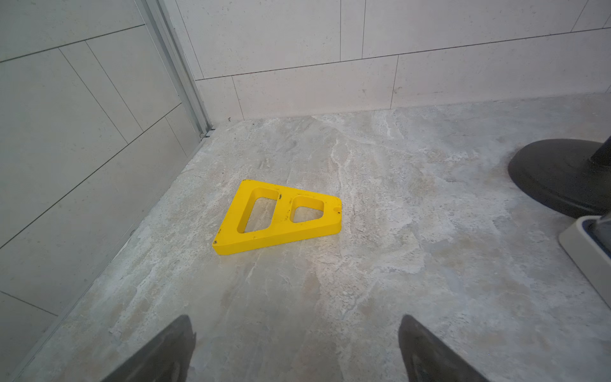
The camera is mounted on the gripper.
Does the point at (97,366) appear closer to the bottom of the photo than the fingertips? yes
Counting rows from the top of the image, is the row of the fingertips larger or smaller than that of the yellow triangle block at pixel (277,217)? larger
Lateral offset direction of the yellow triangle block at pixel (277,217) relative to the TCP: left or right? left
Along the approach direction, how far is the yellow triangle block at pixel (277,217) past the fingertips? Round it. 12 cm
